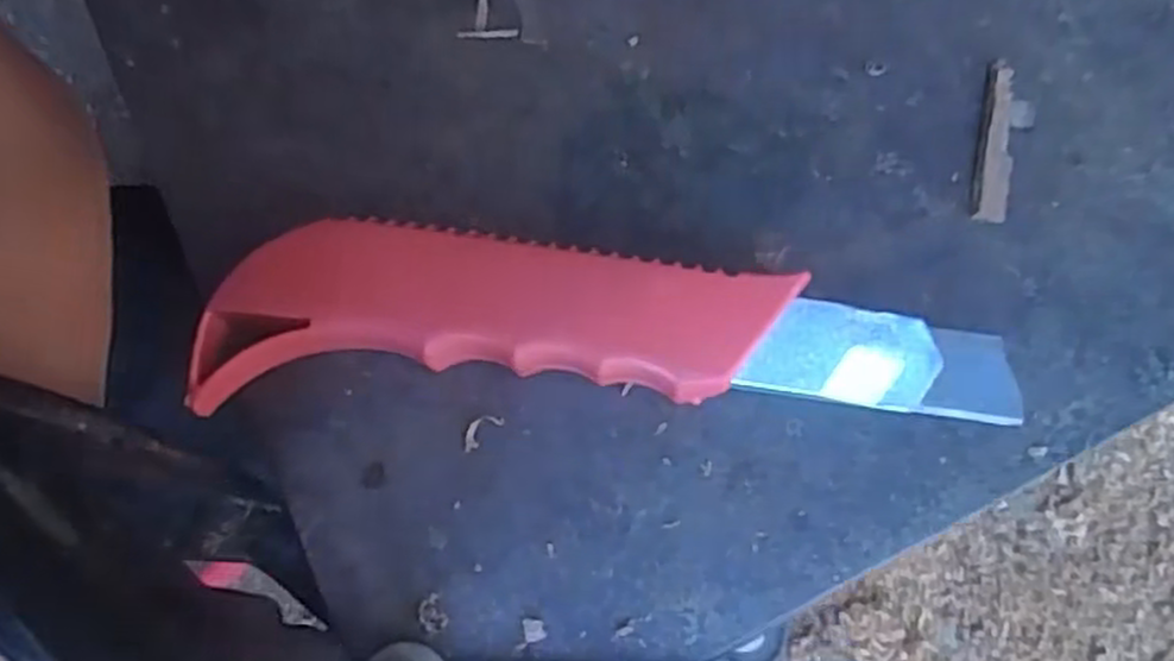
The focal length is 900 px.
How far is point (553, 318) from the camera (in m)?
0.175
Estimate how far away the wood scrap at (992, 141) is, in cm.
20.2
